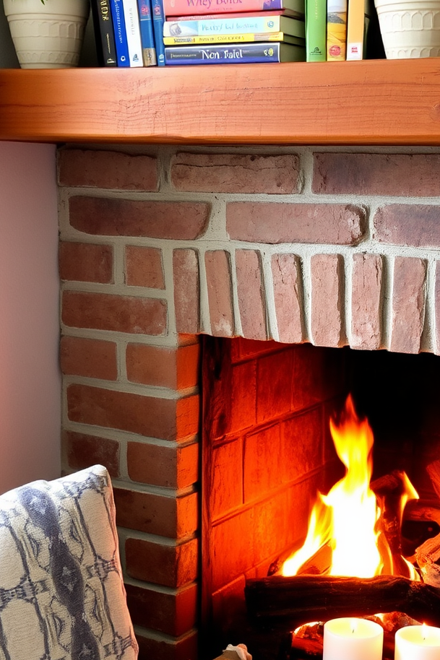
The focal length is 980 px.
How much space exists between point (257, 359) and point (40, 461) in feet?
1.54

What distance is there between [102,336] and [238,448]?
1.18ft

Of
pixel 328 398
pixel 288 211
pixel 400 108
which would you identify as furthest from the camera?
pixel 328 398

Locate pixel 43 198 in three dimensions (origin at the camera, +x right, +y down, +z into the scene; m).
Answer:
(-0.33, -0.24, 1.83)

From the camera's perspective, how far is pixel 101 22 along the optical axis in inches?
61.4

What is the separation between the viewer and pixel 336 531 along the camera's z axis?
6.65 ft

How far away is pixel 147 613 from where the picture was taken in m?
1.85

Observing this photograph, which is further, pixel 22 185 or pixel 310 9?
pixel 22 185

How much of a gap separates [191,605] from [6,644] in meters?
0.71

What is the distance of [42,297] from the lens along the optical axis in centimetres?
185

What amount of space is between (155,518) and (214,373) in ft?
0.96

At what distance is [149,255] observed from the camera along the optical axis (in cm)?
175

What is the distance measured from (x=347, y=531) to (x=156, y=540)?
42 centimetres

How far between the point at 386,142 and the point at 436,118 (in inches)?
6.9

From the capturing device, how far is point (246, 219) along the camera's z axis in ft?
5.35

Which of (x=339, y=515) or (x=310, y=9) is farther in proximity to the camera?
(x=339, y=515)

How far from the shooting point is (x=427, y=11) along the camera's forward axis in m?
1.28

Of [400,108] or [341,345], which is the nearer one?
[400,108]

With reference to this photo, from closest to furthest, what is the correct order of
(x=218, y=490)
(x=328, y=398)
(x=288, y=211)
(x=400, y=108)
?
(x=400, y=108) → (x=288, y=211) → (x=218, y=490) → (x=328, y=398)

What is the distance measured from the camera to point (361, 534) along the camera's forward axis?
6.51ft

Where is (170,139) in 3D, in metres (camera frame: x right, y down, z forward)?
(-0.07, -0.29, 1.47)

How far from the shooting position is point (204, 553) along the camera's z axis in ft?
6.13

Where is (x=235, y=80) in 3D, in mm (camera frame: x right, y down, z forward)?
(22, -345, 1350)
